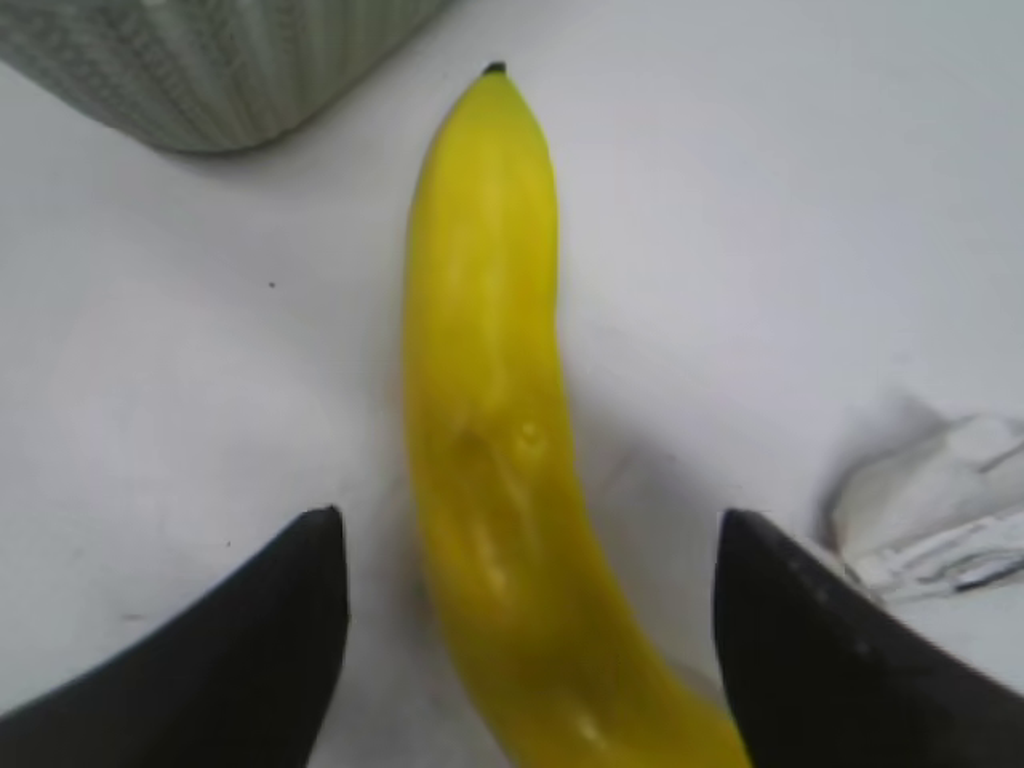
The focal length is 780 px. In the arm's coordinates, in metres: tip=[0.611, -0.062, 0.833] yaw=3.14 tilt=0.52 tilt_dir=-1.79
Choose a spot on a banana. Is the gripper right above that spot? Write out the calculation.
Banana: at (482, 416)
Where the gripper would land: (515, 570)
Gap right in the picture: about -0.006 m
Gap up in the picture: about 0.028 m
Picture right, in the arm's axes = (cos(yaw), sin(yaw)) = (cos(3.14), sin(3.14)) = (-1.000, 0.002)
Picture up, in the arm's axes = (-sin(yaw), cos(yaw)) = (-0.002, -1.000)
Move = gap right * picture right + gap up * picture up = -0.006 * (-1.000, 0.002) + 0.028 * (-0.002, -1.000) = (0.006, -0.028) m
Goal = tip + move = (0.611, -0.062) + (0.006, -0.028) = (0.617, -0.090) m
Distance to move = sqrt(0.006^2 + (-0.028)^2) = 0.029 m
Lined up (within 0.02 m)? 0.029 >= 0.02, so no
